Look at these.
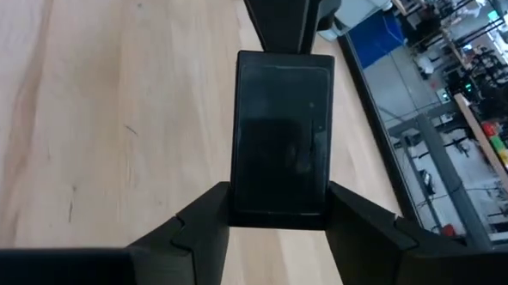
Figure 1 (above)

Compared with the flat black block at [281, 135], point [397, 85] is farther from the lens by 13.4 feet.
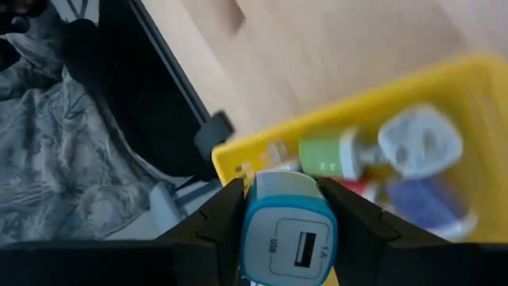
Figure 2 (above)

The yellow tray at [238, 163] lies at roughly 0.6 feet from the camera.
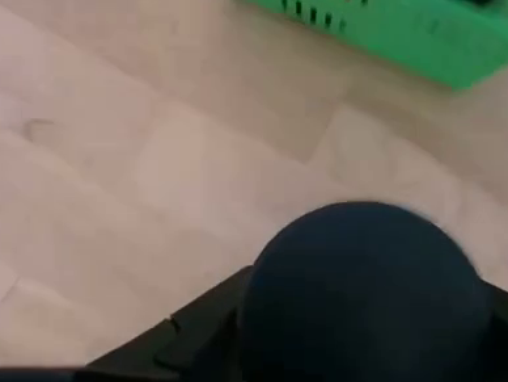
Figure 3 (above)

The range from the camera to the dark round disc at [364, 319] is 0.2 feet.
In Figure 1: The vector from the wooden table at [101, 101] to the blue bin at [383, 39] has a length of 10.4 feet.
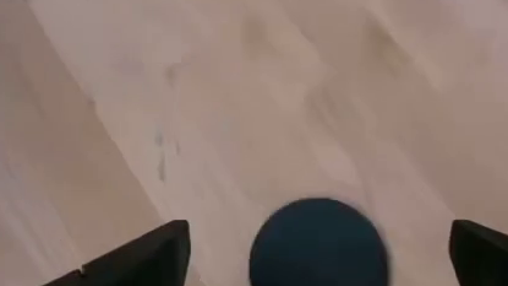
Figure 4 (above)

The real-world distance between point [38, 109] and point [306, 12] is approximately 0.6 feet.
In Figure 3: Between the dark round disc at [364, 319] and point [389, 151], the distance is 0.4 feet.
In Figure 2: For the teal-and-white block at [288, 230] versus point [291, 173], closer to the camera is the teal-and-white block at [288, 230].
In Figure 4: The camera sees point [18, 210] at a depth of 0.8 feet.
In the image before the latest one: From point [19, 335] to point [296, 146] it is 0.4 feet.
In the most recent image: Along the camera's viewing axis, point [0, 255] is 0.7 feet out.
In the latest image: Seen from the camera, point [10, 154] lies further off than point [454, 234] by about 0.5 feet.
